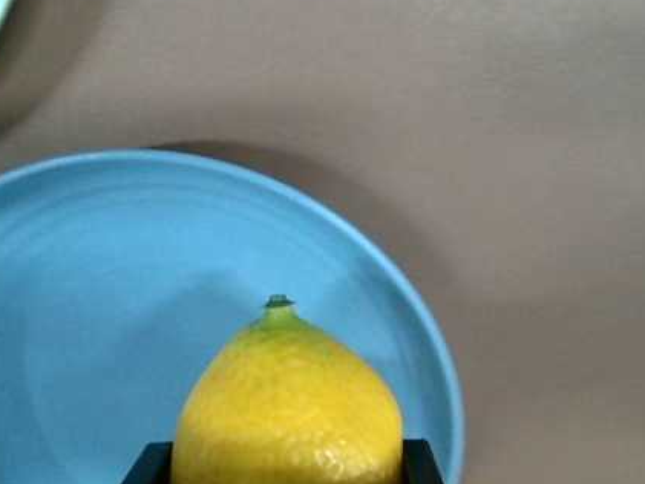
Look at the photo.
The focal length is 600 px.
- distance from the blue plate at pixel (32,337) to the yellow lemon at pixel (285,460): 120 millimetres
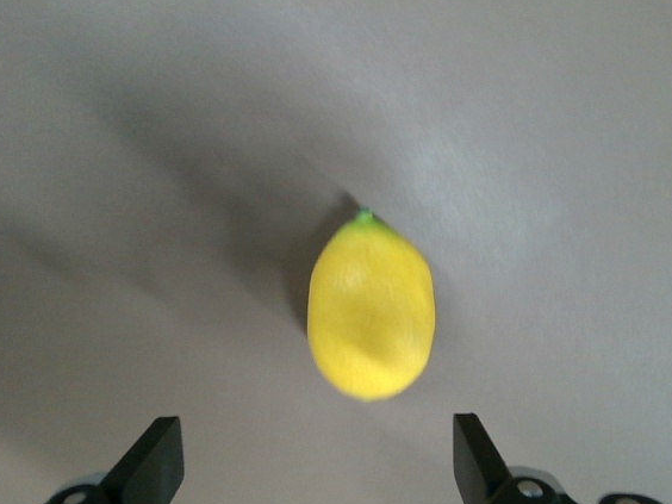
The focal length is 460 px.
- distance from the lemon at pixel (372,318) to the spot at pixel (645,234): 158 millimetres
